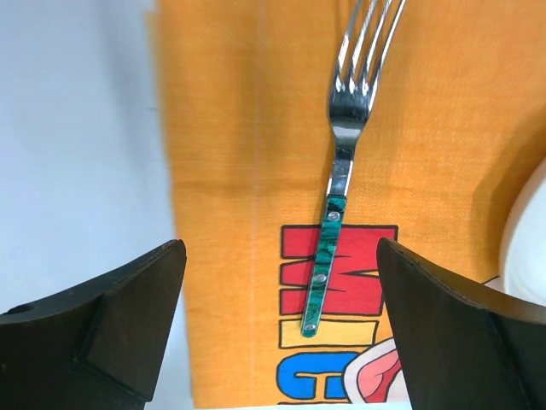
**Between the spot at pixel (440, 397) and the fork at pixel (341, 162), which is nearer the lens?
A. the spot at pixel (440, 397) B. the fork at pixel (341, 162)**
A.

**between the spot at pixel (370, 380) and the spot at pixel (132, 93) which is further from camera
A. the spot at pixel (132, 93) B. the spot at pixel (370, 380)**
B.

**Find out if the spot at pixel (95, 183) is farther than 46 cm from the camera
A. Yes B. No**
B.

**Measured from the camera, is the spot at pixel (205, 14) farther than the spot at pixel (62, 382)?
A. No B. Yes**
B.

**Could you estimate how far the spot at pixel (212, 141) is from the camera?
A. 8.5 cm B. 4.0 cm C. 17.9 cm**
C.

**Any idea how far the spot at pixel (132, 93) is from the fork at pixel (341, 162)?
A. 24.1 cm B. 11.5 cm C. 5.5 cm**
B.

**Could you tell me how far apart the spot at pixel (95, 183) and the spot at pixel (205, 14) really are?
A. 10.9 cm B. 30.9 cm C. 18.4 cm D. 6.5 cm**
A.

